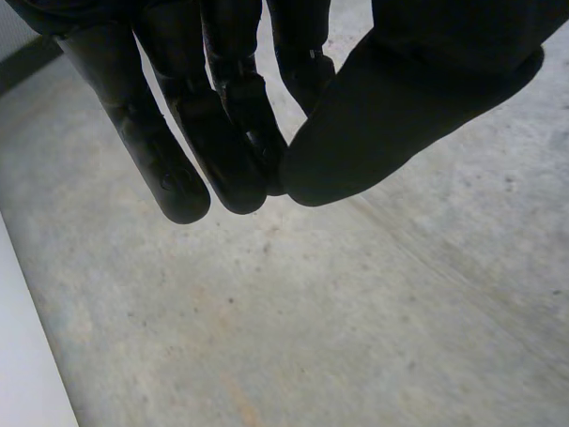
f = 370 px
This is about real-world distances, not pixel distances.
[request] How long would a straight line from the spot at pixel x=423, y=251 to the spot at pixel x=232, y=424 be? Answer in a sentence.
[reply] I get 37.8 centimeters.
[request] closest to cam between the spot at pixel x=423, y=251 and the spot at pixel x=52, y=137? Answer in a sentence.
[reply] The closer one is the spot at pixel x=423, y=251.
[request] I want to know how far the spot at pixel x=137, y=179 is from the spot at pixel x=52, y=137. Tell me briefly.
[reply] Close to 35.2 centimeters.
[request] The spot at pixel x=137, y=179 or the spot at pixel x=449, y=297: which one is farther away from the camera? Tell me briefly.
[reply] The spot at pixel x=137, y=179, by depth.
[request] Looking at this photo, what's the depth of the spot at pixel x=483, y=310? Tell me briefly.
[reply] Approximately 50.4 centimeters.
[request] Depth estimate for the spot at pixel x=422, y=342, please. Answer in a sentence.
[reply] The spot at pixel x=422, y=342 sits about 50.3 centimeters away.
[request] Along the viewing direction, how far away is the spot at pixel x=232, y=424? Answer in a sentence.
[reply] It's about 51.0 centimeters away.
